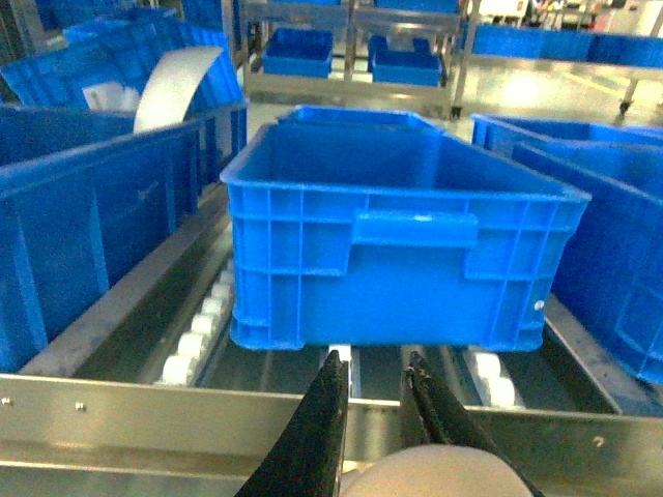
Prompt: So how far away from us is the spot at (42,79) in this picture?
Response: About 0.72 m.

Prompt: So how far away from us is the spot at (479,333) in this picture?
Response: About 0.40 m.

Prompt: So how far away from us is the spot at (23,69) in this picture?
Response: About 0.71 m.

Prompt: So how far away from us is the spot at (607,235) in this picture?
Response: About 0.43 m.

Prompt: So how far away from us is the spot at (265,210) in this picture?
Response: About 0.33 m.

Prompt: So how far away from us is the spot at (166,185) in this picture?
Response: About 0.60 m.

